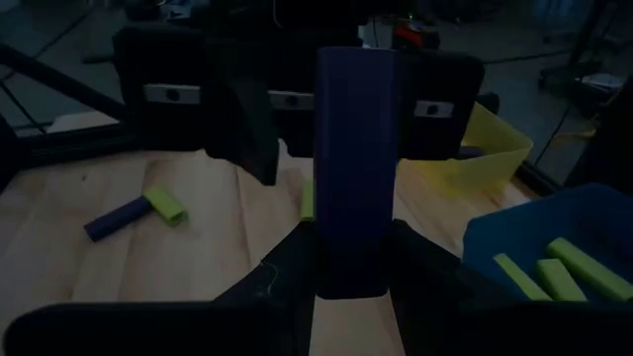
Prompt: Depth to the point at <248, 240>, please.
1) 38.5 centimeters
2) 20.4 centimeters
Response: 1) 38.5 centimeters

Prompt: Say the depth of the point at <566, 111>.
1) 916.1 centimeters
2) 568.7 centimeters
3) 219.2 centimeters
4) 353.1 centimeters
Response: 3) 219.2 centimeters

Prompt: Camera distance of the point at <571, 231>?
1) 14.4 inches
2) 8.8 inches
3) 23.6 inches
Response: 1) 14.4 inches

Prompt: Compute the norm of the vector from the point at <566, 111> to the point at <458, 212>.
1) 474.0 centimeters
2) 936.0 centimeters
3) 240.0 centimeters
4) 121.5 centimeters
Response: 3) 240.0 centimeters

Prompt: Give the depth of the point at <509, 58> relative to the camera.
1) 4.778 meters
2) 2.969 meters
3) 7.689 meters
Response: 2) 2.969 meters

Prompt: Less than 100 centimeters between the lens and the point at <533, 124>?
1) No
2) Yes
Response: 1) No

